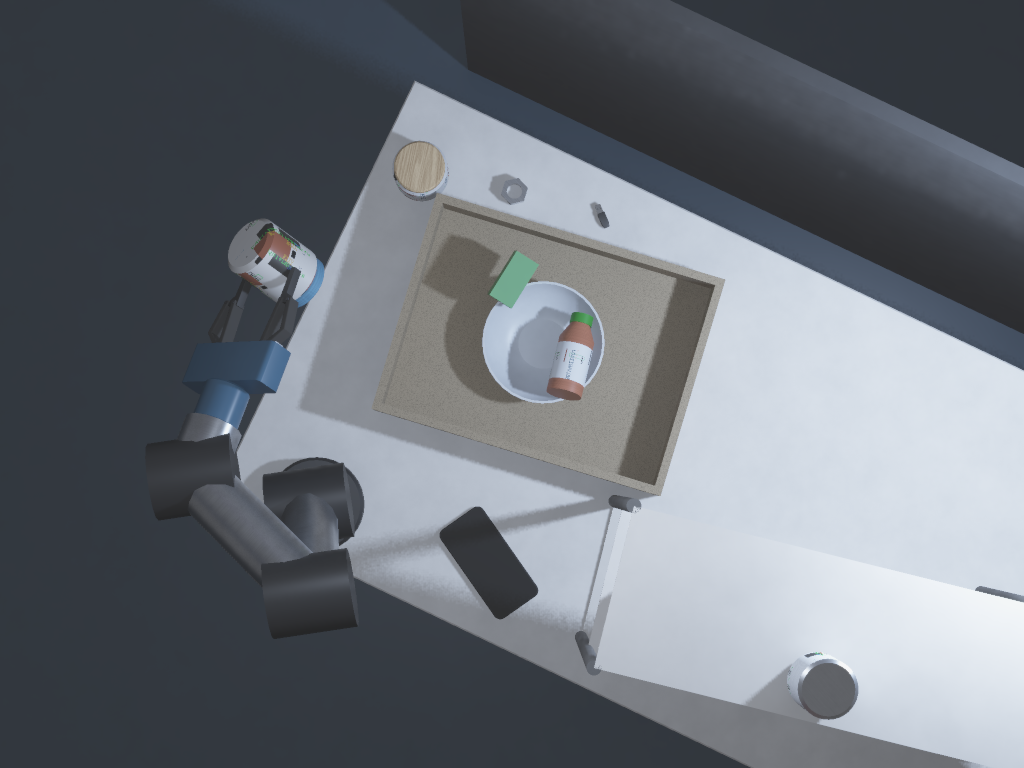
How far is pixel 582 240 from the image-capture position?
11.549 feet

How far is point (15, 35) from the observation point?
4452mm

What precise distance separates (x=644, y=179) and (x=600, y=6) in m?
1.109

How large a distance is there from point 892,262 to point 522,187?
38.16 inches

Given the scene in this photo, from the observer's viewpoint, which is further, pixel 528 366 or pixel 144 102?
pixel 144 102

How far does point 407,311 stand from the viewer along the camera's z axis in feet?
11.538

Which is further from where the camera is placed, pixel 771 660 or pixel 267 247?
pixel 267 247

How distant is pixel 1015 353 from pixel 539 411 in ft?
3.844

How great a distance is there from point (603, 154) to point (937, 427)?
1054 millimetres

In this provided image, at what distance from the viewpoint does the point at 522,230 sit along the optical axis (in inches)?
140.59

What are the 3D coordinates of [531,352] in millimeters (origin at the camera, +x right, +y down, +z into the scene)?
(26, -43, 3583)

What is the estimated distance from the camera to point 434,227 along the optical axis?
352.1 cm

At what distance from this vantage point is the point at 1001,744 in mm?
2995

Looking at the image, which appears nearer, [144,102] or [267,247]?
[267,247]

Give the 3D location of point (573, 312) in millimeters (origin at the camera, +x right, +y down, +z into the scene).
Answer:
(82, -95, 3536)

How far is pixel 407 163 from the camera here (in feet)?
11.492

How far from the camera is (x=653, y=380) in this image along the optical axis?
3585 mm
